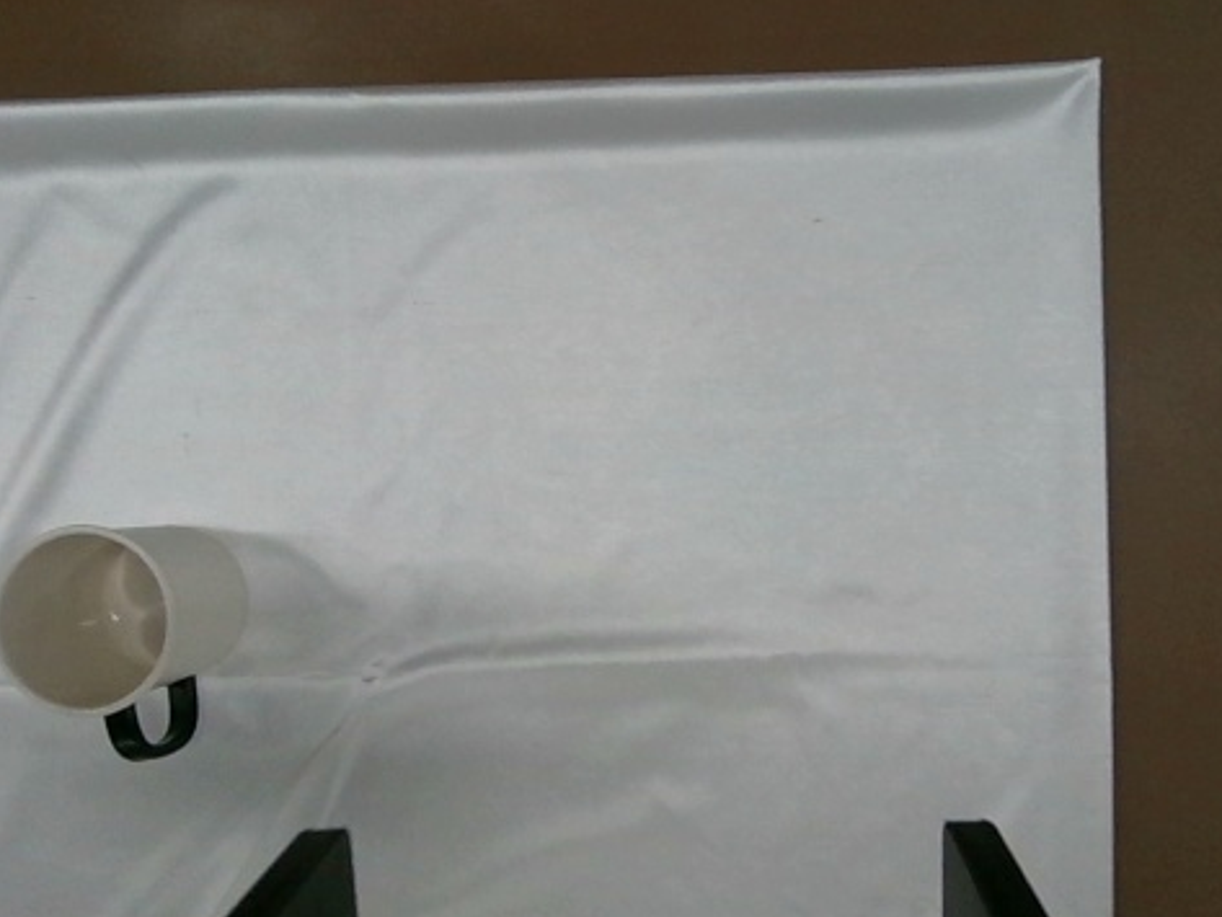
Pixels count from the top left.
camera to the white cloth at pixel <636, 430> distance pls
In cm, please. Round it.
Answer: 57 cm
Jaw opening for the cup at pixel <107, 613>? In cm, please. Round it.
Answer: 11 cm
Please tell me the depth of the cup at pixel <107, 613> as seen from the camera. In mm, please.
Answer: 555 mm
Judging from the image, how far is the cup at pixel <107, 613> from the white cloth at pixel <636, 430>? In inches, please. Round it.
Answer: 12 in
